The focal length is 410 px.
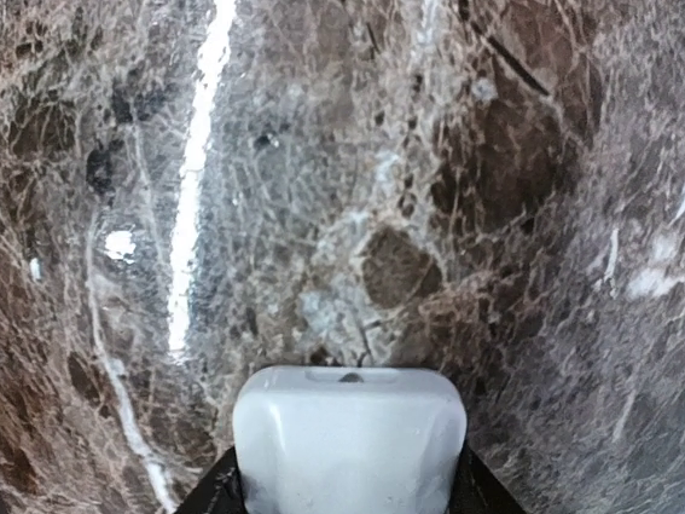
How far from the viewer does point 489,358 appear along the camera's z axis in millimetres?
88

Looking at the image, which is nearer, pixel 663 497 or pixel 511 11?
pixel 511 11

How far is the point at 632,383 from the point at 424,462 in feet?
0.217

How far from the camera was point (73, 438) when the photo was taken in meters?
0.097

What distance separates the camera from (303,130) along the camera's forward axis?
0.251ft

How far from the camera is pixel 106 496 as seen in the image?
0.103m

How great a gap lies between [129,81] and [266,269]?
0.050 metres

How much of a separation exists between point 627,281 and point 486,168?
0.153ft

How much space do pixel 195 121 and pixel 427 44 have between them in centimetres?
4.8

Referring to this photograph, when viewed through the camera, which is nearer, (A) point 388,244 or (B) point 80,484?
(A) point 388,244

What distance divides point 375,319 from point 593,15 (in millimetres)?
84

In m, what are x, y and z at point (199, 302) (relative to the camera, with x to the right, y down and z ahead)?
(-0.031, 0.010, 0.086)

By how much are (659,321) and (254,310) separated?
102mm

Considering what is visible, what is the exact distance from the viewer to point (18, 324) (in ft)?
0.290

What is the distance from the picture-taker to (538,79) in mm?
73

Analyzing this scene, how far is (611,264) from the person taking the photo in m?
0.082

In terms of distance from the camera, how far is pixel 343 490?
0.073 meters

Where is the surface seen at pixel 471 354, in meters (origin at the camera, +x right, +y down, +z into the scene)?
(0.029, 0.022, 0.088)

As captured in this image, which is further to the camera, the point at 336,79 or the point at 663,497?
the point at 663,497

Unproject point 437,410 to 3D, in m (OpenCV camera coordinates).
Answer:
(0.018, 0.029, 0.073)

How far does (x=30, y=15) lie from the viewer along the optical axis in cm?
6.9
